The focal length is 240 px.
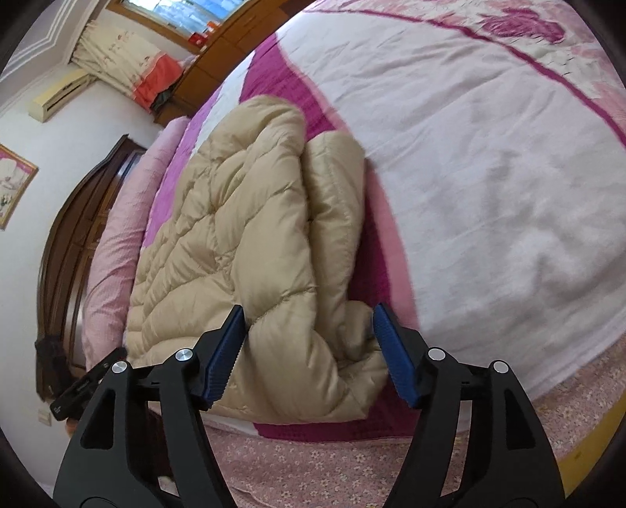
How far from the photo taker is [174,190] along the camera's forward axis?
0.712m

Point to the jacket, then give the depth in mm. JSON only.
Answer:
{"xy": [243, 242], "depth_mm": 139}

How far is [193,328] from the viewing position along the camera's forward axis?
15.1 cm

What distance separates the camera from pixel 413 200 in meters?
0.141

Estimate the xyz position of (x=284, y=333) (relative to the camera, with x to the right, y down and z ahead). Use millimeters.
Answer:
(-11, 37, 101)

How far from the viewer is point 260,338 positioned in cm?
10.7

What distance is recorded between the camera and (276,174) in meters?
0.135

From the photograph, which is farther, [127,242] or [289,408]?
[127,242]

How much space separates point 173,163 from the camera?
1.030 m

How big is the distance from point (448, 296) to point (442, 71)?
8.08 inches

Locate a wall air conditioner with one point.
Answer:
[58,93]

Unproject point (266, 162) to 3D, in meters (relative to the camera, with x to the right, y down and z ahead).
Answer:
(-0.027, -0.055, 0.142)

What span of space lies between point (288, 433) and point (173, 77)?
2.634 metres

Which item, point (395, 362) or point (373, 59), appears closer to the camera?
point (395, 362)

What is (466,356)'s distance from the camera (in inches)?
3.75

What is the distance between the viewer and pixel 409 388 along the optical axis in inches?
2.58

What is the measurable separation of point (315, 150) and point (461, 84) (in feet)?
0.478

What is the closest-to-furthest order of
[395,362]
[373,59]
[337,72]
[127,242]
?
[395,362]
[373,59]
[337,72]
[127,242]

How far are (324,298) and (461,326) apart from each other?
0.073 meters
